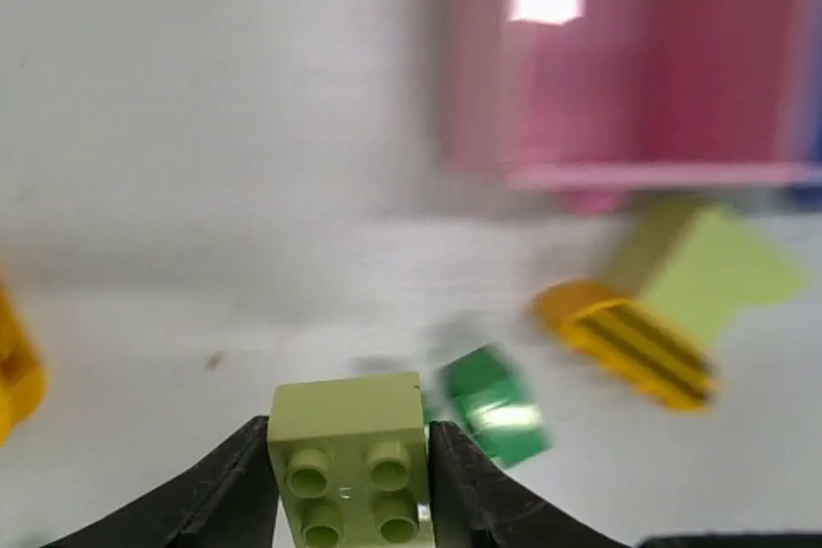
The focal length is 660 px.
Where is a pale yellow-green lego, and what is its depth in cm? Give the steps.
Location: (697, 266)
Edge pixels: (672, 326), (741, 221)
Span in the image = √((741 − 672)² + (326 − 221)²) = 126 px
Physical span ≈ 3.8 cm
Depth = focal length × physical span / span in the image = 660 × 3.8 / 126 = 19.9 cm
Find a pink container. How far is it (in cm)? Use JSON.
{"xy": [615, 74], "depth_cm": 21.3}
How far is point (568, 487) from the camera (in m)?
0.264
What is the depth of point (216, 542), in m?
0.090
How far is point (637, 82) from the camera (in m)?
0.214
